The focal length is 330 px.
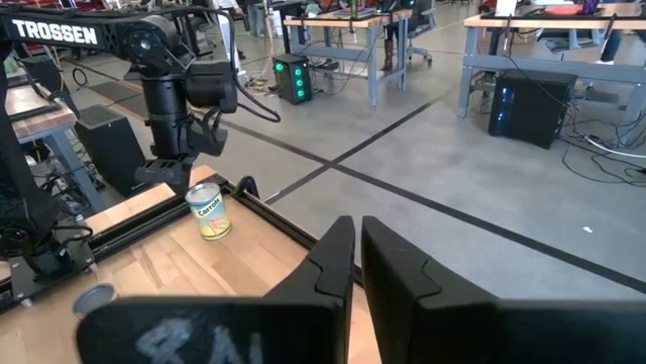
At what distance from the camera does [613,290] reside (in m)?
1.456

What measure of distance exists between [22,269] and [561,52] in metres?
3.737

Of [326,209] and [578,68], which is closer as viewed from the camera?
[326,209]

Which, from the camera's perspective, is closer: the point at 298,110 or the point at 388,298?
the point at 388,298

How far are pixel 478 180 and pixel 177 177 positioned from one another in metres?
2.211

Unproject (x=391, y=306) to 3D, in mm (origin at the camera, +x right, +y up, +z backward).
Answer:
(16, -29, -75)

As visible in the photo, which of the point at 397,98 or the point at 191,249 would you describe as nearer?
the point at 191,249

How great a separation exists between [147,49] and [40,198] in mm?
355

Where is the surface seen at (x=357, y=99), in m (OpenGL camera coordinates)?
(0.433, 0.960, -3.894)

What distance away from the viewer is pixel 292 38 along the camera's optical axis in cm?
447.4

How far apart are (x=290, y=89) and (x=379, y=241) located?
4111 mm

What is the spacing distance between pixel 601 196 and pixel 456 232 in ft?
3.285

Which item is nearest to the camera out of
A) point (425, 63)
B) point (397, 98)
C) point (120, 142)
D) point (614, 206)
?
point (614, 206)

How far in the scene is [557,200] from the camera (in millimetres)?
2011

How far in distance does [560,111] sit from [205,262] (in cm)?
276.8

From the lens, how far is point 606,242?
66.84 inches

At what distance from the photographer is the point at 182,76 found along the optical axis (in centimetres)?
46.8

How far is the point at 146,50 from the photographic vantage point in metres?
0.431

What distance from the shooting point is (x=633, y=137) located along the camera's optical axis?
2521 mm

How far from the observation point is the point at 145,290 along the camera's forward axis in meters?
0.580

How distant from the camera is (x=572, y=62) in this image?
8.069 ft

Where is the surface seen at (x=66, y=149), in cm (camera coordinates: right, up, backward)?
(-128.6, 15.3, -161.2)

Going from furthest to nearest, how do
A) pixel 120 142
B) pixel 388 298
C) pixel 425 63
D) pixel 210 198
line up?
pixel 425 63 → pixel 120 142 → pixel 210 198 → pixel 388 298
